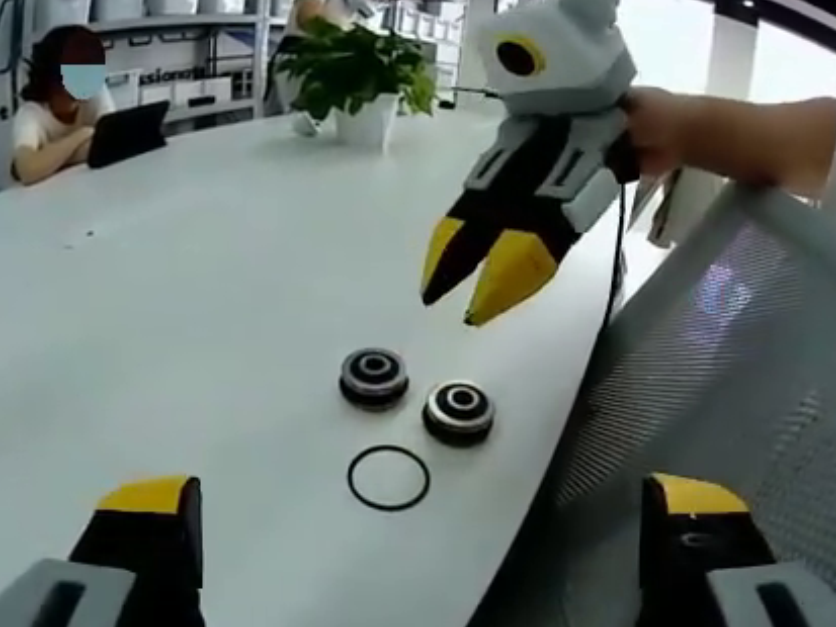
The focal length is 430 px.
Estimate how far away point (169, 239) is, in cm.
43.9
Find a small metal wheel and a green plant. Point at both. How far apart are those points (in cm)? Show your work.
Small metal wheel: pixel (456, 411), depth ≈ 24.4 cm
Green plant: pixel (349, 67), depth ≈ 81.1 cm
Offset across the image ≈ 57.4 cm
Depth offset = 81.1 - 24.4 = 56.7 cm
Distance = sqrt(offset across the image^2 + depth offset^2) = sqrt(57.4^2 + 56.7^2) = 80.7 cm
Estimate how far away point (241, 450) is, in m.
0.217
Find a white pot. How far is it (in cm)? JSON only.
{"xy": [367, 130], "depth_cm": 91.3}
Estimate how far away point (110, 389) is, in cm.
23.0
